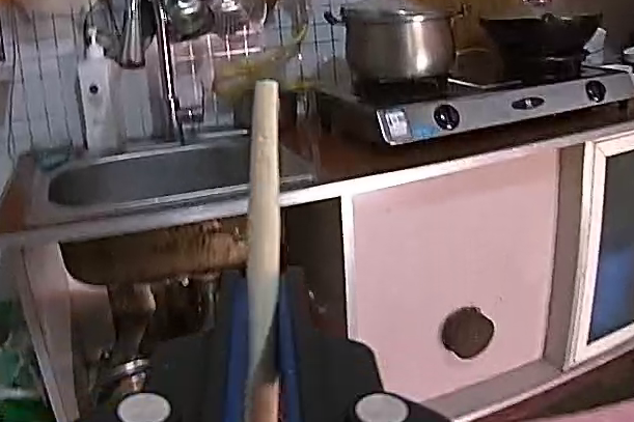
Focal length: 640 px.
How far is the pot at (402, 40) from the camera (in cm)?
139.4
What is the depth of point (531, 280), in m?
1.363
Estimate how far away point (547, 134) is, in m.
1.232
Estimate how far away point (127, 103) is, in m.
1.526
